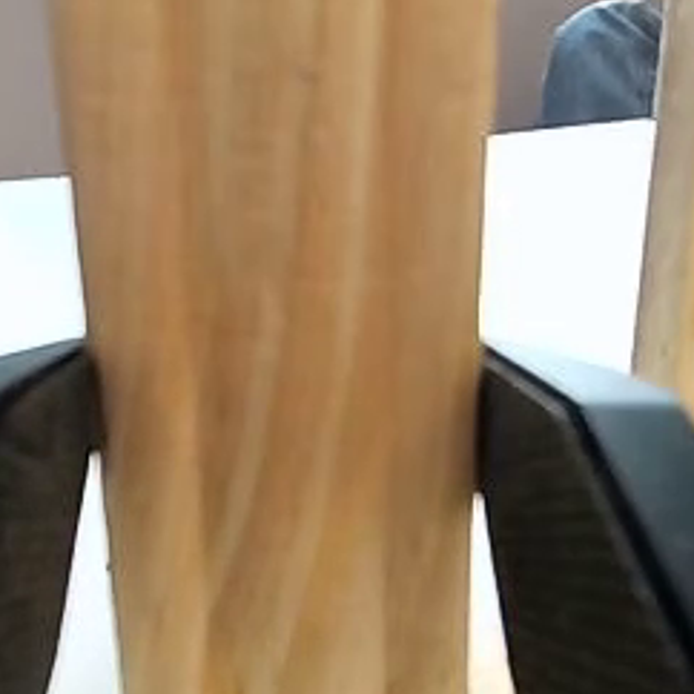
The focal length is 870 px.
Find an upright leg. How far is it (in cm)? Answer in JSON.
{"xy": [273, 296], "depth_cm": 8.9}
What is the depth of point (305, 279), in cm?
8.9
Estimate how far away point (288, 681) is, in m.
0.101
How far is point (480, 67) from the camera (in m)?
0.087
